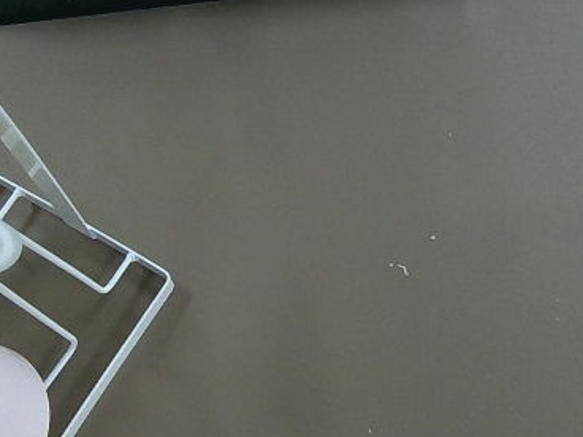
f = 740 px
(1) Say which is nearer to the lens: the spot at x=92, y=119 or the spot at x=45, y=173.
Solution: The spot at x=45, y=173 is closer.
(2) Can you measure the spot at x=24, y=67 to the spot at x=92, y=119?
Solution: approx 0.06 m
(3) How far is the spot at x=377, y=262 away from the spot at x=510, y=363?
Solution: Looks like 0.09 m.
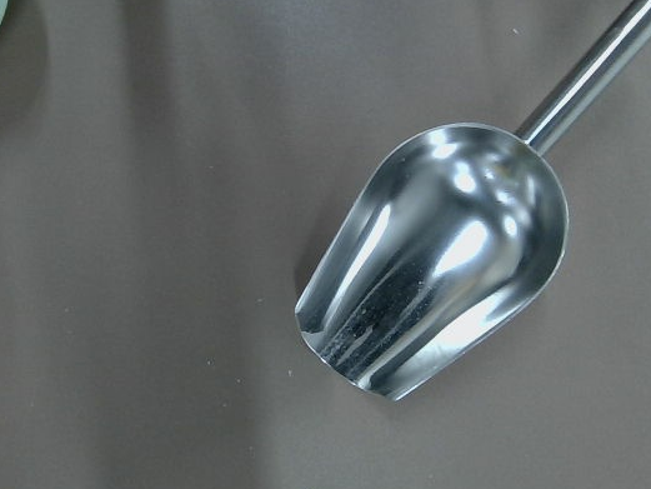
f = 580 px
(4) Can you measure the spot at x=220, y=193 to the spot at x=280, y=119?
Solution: approx 0.05 m
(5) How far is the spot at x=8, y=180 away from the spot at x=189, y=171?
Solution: Looks like 0.10 m.
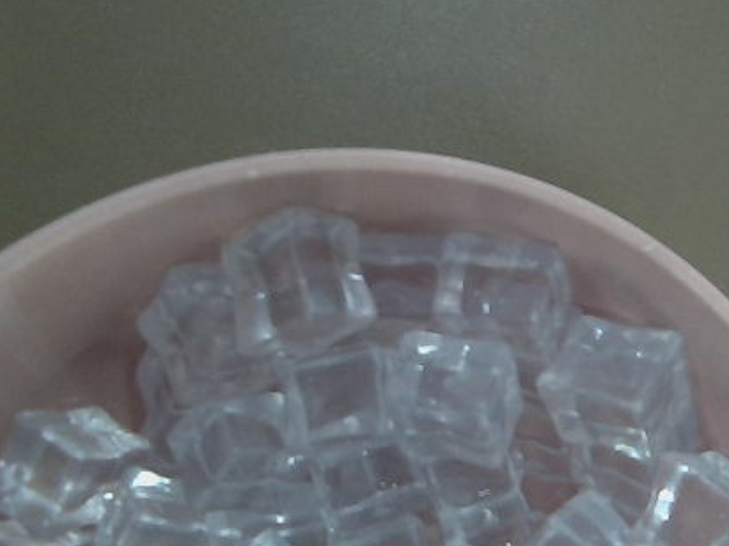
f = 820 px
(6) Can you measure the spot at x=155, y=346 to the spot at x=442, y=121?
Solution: approx 0.11 m
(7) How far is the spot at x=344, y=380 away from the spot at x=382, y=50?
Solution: Looks like 0.11 m.
